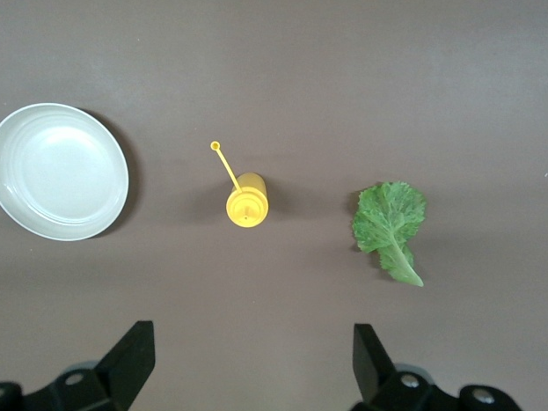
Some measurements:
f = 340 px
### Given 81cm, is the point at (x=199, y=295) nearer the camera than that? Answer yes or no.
yes

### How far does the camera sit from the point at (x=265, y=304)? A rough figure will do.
~57cm

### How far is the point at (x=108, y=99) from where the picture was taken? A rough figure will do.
~50cm

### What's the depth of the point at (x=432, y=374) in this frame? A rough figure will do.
~60cm

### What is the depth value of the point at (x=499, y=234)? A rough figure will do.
~55cm

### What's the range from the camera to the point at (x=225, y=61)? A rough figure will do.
~49cm

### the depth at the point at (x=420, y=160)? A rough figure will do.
~52cm

